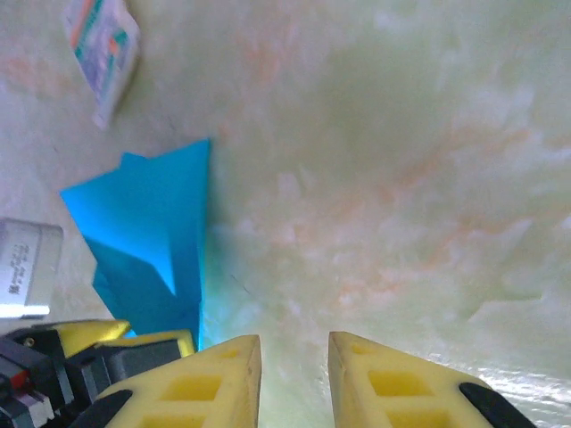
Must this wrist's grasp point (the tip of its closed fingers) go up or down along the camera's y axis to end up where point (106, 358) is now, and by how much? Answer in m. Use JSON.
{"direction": "down", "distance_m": 0.027}

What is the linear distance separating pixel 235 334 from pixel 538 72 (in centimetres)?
19.9

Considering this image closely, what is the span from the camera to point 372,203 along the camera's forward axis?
0.160 meters

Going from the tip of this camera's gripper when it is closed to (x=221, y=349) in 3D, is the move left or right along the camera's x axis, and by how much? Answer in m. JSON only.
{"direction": "left", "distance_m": 0.017}

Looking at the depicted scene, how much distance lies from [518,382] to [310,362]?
9.5cm

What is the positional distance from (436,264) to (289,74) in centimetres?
11.8

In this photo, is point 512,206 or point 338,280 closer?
point 512,206

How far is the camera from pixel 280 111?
0.610 ft

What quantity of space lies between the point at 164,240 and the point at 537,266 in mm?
187

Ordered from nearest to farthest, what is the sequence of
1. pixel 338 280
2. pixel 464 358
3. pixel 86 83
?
1. pixel 464 358
2. pixel 338 280
3. pixel 86 83

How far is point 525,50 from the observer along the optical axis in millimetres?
122

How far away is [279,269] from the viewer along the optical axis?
194 mm

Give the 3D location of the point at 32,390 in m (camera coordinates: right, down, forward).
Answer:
(-0.108, 0.075, 0.146)

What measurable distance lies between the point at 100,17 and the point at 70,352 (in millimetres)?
250

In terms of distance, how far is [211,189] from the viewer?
221 mm

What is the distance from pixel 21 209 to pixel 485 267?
496 mm

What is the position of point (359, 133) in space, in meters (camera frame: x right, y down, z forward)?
(0.033, -0.038, 0.161)

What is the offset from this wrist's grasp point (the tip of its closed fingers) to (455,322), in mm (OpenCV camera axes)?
(67, 8, 49)

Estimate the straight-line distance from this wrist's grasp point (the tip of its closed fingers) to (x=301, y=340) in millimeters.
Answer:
101

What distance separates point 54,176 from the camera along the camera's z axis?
1.176 feet

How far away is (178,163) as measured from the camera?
0.216 meters

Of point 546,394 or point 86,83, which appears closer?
point 546,394

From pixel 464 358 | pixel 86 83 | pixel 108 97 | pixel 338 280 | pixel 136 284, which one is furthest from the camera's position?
pixel 86 83

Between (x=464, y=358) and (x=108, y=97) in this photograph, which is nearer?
(x=464, y=358)

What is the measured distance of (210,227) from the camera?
224 millimetres

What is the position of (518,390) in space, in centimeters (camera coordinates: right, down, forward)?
(8.8, 6.7, 13.1)

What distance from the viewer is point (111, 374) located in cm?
15.2
